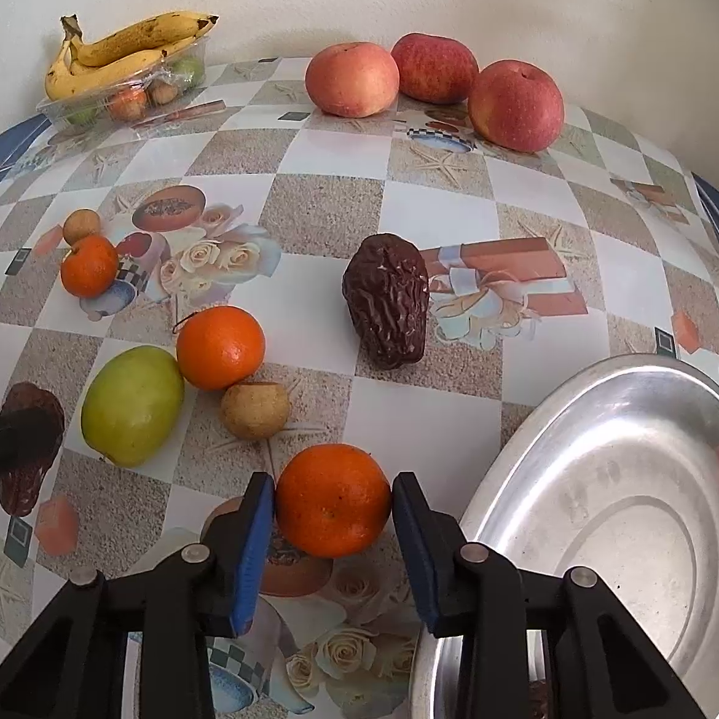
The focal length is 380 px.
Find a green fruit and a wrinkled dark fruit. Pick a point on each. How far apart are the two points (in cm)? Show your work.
Green fruit: pixel (133, 403), depth ≈ 12.6 cm
Wrinkled dark fruit: pixel (386, 302), depth ≈ 14.7 cm
Offset in the image plane ≈ 10.3 cm
Depth offset = 14.7 - 12.6 = 2.1 cm
Distance = sqrt(offset in the image plane^2 + depth offset^2) = sqrt(10.3^2 + 2.1^2) = 10.5 cm
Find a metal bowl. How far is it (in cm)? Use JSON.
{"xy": [639, 395], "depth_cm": 13.2}
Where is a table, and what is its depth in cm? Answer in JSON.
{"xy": [430, 222], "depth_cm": 19.0}
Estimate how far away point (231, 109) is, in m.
0.264
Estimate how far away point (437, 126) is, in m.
0.243
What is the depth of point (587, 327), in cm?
16.6
